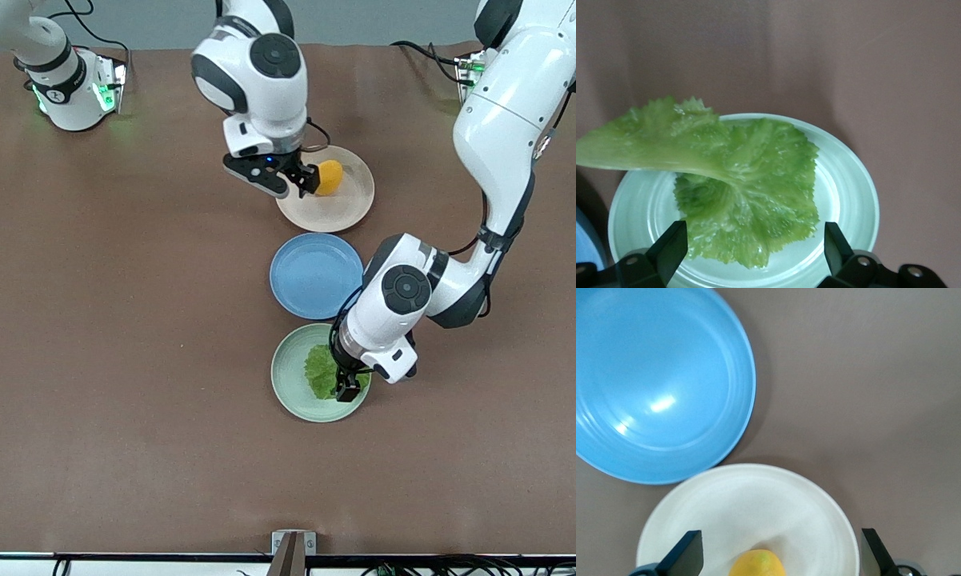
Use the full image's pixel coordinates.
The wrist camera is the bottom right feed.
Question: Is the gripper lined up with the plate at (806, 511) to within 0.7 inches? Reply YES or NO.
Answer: NO

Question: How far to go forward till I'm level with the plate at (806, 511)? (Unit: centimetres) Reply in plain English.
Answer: For the fingertips to be even with the plate at (806, 511), the arm must advance 11.1 centimetres.

